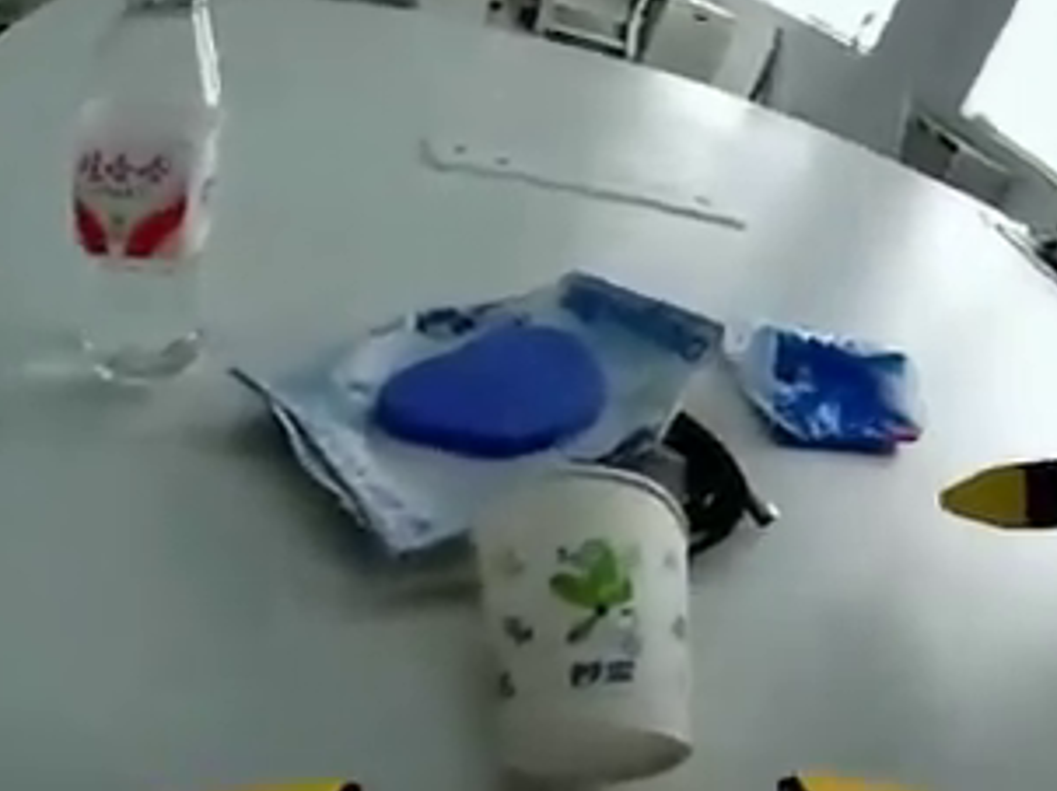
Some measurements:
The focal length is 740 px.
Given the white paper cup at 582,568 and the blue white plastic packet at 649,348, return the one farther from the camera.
blue white plastic packet
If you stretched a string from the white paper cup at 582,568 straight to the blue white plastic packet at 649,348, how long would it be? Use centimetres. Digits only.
18.0
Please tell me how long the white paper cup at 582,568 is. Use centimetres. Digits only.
8.9
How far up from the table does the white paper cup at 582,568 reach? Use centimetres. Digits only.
6.1
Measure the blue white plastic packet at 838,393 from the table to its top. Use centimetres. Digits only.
3.2
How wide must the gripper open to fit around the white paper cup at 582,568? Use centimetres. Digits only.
5.7
